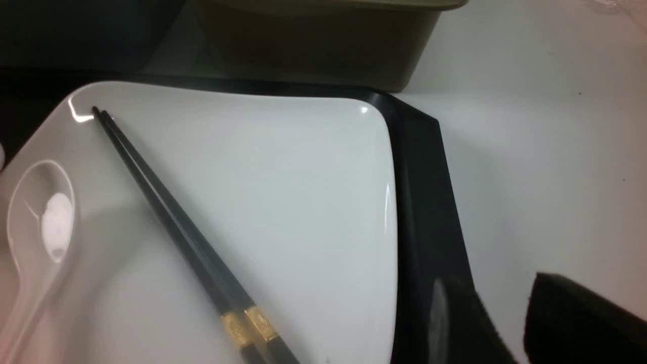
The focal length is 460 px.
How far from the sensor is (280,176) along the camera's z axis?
0.30 meters

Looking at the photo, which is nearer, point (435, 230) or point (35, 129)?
point (435, 230)

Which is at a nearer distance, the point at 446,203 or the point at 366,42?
the point at 446,203

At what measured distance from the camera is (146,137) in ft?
1.08

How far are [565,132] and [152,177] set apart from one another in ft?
0.98

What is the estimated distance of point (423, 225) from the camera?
251 millimetres

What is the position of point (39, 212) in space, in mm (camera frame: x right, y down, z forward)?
(-177, 13, 279)

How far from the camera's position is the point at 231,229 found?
0.27m

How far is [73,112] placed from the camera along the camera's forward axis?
1.074 feet

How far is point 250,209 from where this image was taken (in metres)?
0.28

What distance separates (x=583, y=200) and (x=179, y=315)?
25.4 centimetres

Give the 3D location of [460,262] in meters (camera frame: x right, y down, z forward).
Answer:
(0.064, 0.036, 0.231)

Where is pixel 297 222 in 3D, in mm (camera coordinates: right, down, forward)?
(-21, 19, 274)

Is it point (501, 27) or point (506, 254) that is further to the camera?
point (501, 27)

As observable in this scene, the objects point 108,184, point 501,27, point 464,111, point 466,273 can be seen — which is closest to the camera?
point 466,273

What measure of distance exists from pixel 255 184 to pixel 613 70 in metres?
0.35

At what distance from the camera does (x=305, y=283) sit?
0.24 m

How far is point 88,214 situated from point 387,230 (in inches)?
7.10

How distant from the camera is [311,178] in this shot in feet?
0.99

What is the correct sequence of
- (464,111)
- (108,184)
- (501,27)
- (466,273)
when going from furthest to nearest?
1. (501,27)
2. (464,111)
3. (108,184)
4. (466,273)

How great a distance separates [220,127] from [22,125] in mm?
149

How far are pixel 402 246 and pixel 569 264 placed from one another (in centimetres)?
9.4

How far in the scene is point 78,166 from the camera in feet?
1.01
